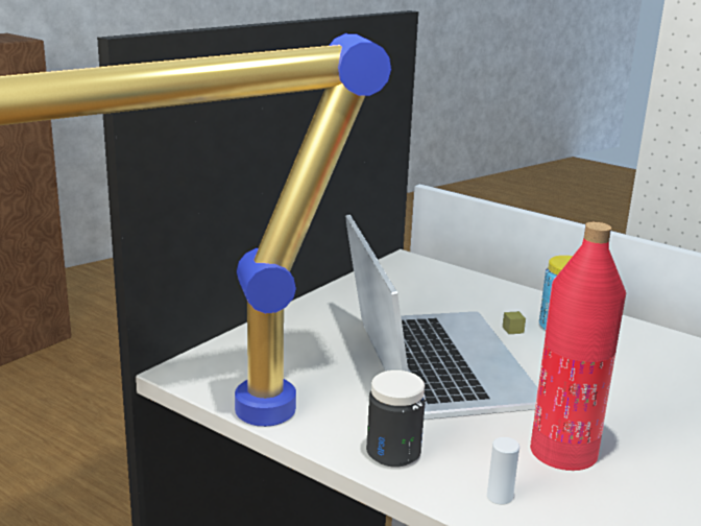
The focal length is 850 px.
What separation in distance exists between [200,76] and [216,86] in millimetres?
20

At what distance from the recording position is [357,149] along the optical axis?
154.6 centimetres

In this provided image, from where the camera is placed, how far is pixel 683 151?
1960 mm

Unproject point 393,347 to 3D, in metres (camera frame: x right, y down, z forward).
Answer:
(0.058, 0.113, 1.148)

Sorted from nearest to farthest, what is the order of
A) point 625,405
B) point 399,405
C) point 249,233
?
point 399,405 < point 625,405 < point 249,233

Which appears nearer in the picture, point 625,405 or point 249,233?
point 625,405

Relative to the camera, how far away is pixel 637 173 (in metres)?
2.041

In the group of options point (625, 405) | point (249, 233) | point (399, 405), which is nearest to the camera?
point (399, 405)

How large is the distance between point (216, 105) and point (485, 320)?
22.20 inches

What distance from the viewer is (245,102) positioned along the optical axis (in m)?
1.283

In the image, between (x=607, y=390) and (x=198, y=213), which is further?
(x=198, y=213)

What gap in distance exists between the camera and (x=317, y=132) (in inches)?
40.30

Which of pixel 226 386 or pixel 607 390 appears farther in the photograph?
pixel 226 386

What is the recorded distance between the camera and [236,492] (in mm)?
1515

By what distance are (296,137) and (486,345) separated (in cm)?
45.7

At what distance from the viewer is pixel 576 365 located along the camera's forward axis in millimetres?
1005

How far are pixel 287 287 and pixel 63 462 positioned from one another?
1573 mm

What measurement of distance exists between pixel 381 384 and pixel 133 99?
1.431ft

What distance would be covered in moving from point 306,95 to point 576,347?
0.640 m

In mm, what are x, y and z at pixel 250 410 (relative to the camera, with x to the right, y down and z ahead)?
(-130, 193, 1122)

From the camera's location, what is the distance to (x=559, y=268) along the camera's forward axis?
1375 millimetres

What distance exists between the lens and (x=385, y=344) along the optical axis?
121.9 cm

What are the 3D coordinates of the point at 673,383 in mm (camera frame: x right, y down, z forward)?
(491, 184, 1274)
